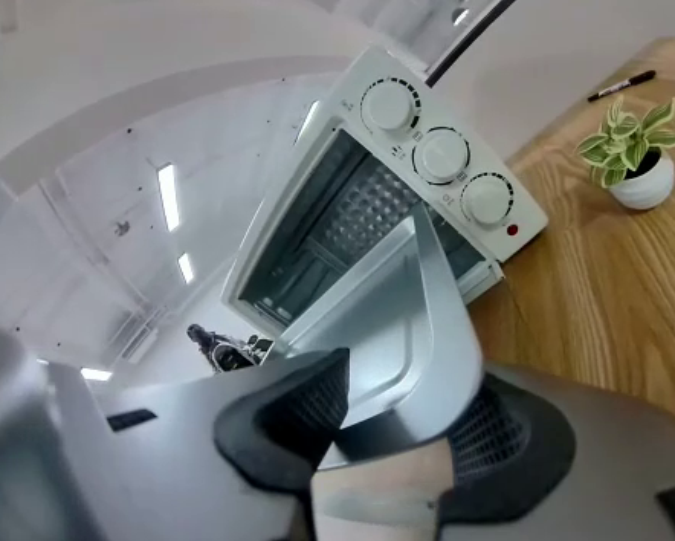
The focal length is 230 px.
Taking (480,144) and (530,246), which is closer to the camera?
(480,144)

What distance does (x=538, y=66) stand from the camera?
0.212 meters

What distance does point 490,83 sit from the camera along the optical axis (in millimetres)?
286

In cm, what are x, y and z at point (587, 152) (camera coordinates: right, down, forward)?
(20.1, -9.5, 10.1)

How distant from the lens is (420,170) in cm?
18.4

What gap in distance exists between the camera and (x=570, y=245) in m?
0.150

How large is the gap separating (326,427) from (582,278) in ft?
0.715

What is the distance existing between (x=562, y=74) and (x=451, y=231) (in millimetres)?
415

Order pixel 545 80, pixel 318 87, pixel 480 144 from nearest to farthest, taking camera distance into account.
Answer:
pixel 480 144 < pixel 545 80 < pixel 318 87

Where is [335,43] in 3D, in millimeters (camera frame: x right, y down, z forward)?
(-188, -2552, 1928)

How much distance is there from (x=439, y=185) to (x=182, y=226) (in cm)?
499.7

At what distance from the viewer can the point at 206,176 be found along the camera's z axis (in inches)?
146.94

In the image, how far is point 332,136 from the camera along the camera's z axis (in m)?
0.201

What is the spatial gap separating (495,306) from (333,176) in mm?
249

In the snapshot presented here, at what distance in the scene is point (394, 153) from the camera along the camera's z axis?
184mm

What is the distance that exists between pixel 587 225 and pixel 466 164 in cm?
14.3

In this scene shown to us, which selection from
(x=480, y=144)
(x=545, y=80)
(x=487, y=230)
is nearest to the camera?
(x=480, y=144)

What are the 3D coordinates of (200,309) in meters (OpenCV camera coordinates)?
(-3.029, 0.892, 4.984)

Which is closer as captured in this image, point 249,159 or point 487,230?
point 487,230

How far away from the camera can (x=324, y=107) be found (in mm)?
182

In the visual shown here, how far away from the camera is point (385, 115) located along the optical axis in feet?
0.534

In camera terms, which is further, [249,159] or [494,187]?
[249,159]

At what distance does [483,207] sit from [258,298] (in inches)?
14.44
